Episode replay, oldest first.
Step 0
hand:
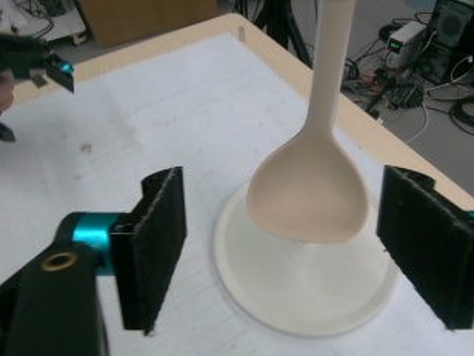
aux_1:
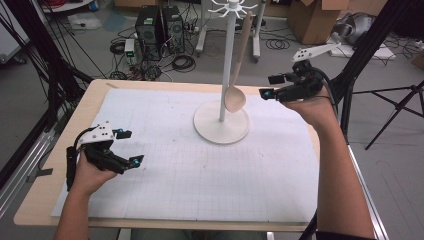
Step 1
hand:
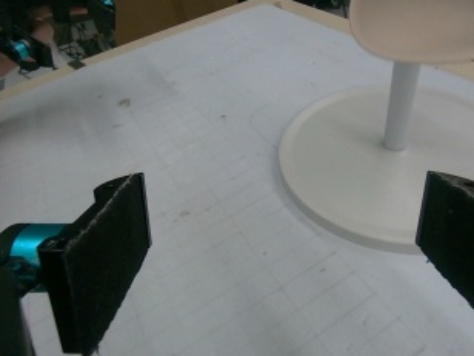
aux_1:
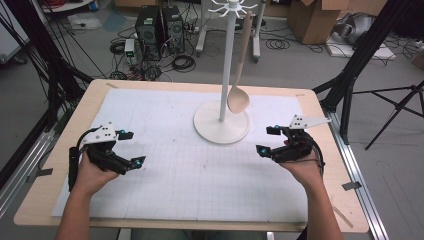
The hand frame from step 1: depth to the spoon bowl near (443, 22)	19 centimeters
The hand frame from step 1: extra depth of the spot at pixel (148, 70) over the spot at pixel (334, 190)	26 centimeters
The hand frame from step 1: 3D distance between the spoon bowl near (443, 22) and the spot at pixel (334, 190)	14 centimeters
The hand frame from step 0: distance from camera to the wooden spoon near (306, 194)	25 centimeters
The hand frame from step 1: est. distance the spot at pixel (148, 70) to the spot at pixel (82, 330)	51 centimeters
